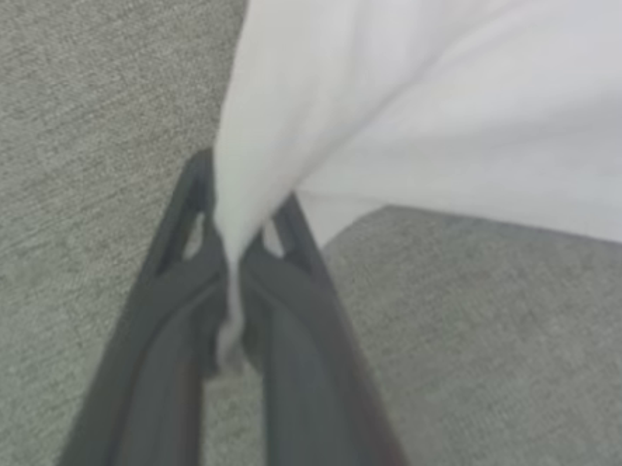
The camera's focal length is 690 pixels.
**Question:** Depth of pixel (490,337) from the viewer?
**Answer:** approximately 16.4 centimeters

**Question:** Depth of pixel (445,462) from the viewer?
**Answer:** approximately 16.5 centimeters

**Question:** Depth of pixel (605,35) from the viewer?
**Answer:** approximately 14.8 centimeters

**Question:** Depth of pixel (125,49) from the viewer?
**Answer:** approximately 15.4 centimeters

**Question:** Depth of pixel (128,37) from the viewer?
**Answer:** approximately 15.4 centimeters

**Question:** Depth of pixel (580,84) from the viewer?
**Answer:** approximately 14.7 centimeters

